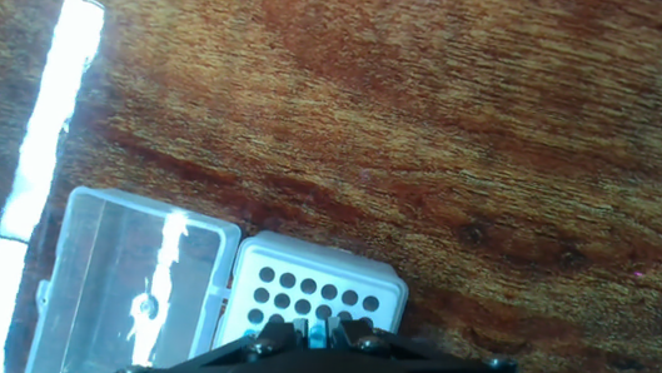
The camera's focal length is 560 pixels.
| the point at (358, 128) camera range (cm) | 32.9 |
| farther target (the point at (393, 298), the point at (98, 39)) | point at (98, 39) |
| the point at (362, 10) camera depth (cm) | 32.5 |
